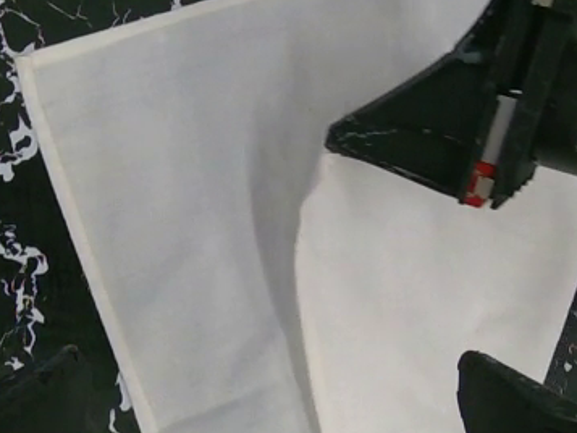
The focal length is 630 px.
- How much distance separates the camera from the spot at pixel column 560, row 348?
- Maybe 448 millimeters.
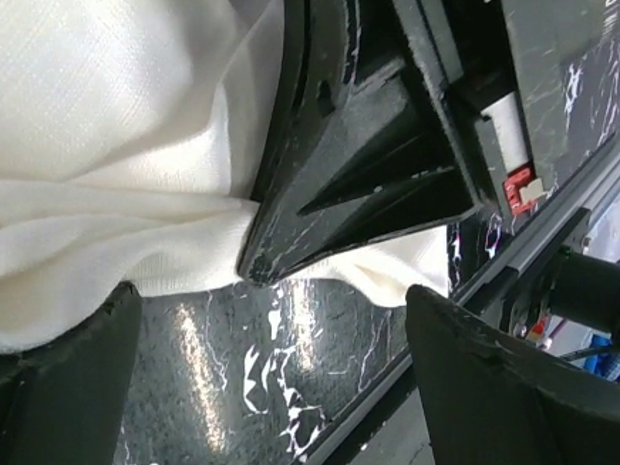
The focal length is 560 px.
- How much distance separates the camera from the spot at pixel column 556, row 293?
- Maybe 509 millimeters.
